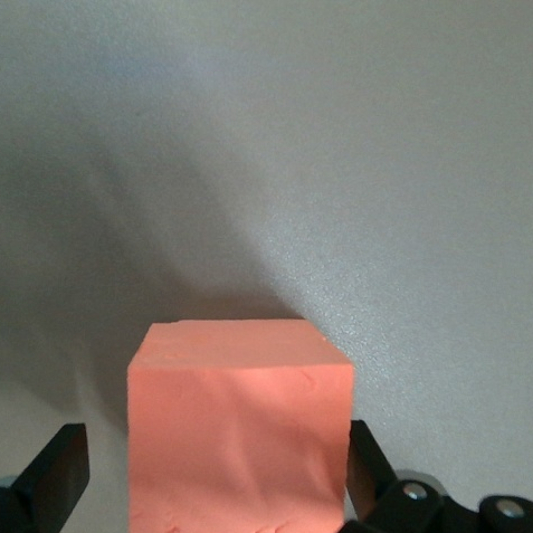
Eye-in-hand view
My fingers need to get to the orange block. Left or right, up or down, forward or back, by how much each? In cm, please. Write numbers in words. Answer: One centimetre to the right, three centimetres up, five centimetres back
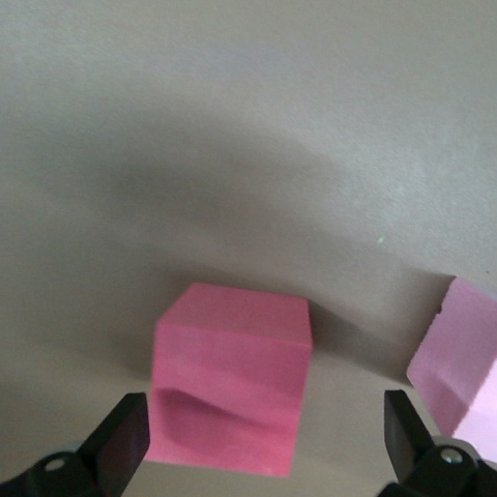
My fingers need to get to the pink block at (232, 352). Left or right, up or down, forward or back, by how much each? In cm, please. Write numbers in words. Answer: One centimetre to the left, two centimetres up, one centimetre back
